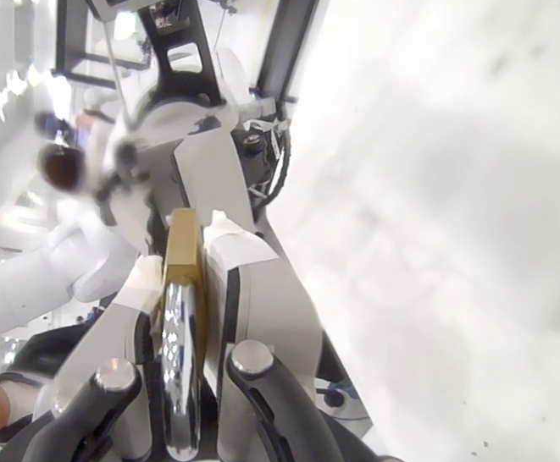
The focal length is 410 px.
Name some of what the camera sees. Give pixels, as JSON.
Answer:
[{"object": "lock", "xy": [183, 250]}]

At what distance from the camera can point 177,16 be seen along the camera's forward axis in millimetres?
236

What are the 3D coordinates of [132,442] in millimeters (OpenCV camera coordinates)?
(-30, 43, 75)

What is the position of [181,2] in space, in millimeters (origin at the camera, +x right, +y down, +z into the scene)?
(-55, -127, 230)

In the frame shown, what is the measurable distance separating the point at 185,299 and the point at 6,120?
20.909ft

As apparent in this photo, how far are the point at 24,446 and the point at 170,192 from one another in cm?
15.6

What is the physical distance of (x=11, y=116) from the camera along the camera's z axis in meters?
5.115

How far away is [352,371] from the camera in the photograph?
1.136 ft

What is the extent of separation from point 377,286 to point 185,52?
22.0cm

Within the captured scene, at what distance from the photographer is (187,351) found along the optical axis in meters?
0.087

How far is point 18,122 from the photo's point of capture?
5.220 metres

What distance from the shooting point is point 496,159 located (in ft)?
0.834

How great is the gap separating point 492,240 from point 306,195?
0.898 ft

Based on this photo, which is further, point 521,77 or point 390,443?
point 390,443

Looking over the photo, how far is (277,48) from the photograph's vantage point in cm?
138.1

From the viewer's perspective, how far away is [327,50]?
0.511 meters

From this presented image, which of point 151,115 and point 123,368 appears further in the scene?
point 151,115

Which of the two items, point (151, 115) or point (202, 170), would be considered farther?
point (151, 115)
